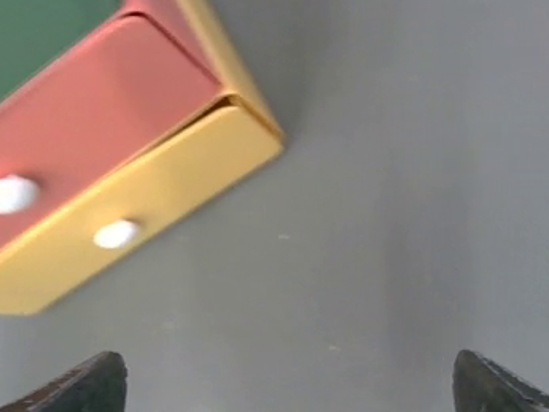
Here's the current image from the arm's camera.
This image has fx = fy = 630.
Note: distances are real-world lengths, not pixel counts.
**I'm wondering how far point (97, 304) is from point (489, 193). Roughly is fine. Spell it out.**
Two hundred twenty-seven millimetres

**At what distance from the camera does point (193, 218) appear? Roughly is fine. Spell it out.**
Three hundred fifty-four millimetres

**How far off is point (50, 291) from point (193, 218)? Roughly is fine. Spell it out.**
Ninety-two millimetres

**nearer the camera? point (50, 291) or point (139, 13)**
Point (139, 13)

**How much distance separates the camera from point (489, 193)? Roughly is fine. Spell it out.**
Three hundred millimetres

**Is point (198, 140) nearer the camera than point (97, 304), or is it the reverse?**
Point (198, 140)

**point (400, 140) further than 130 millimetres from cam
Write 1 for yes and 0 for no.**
1

